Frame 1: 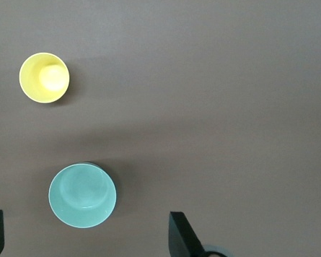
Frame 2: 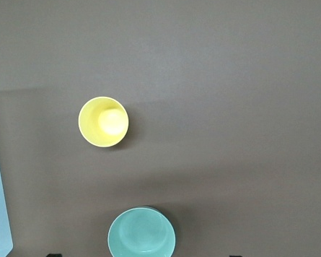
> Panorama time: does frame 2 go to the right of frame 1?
No.
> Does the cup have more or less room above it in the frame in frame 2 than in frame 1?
More.
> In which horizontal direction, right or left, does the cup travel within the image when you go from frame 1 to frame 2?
Right.
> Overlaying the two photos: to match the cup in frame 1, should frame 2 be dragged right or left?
Left.
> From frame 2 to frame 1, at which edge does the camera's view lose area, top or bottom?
Top.
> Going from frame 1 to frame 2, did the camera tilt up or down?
Up.
